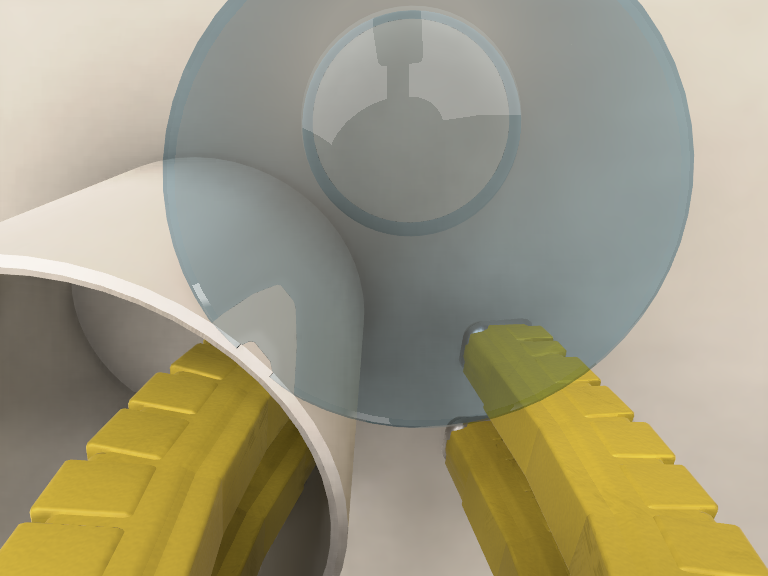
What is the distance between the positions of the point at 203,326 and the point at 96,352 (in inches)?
4.87

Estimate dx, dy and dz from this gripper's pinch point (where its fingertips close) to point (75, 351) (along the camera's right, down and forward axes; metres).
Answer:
(-0.101, -0.007, 0.028)

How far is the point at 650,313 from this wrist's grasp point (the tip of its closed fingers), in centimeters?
9.3

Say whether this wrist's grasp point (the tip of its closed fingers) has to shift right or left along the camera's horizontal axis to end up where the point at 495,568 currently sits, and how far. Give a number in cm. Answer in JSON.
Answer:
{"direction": "right", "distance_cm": 2.2}

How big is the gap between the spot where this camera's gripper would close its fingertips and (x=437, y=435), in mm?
63

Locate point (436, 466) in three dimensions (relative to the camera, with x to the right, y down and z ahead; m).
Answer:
(0.020, 0.067, 0.205)

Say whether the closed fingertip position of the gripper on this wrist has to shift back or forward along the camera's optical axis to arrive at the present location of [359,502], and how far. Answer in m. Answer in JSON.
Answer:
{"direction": "forward", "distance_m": 0.069}

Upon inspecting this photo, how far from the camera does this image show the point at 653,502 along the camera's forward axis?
0.084 meters

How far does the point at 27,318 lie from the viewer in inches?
5.98

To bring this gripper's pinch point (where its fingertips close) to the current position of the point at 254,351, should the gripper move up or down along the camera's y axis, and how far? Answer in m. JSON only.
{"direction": "up", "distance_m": 0.017}

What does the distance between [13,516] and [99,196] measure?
0.282 feet

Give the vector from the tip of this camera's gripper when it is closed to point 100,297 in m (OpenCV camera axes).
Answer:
(-0.093, -0.024, 0.028)

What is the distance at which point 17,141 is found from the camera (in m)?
0.160

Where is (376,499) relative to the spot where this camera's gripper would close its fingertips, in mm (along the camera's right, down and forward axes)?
(-5, 55, 68)

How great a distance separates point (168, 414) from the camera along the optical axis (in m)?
0.091

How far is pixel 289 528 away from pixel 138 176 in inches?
3.69

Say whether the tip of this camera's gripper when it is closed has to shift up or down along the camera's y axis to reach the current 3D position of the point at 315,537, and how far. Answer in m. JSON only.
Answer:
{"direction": "down", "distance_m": 0.028}

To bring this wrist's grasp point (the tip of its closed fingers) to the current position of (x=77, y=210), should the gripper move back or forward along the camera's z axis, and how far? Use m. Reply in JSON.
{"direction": "back", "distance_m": 0.045}

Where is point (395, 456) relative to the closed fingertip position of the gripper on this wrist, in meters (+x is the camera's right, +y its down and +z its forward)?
(0.002, 0.036, 0.059)

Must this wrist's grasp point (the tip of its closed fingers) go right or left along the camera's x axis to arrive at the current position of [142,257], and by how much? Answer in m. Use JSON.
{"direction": "left", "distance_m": 0.040}
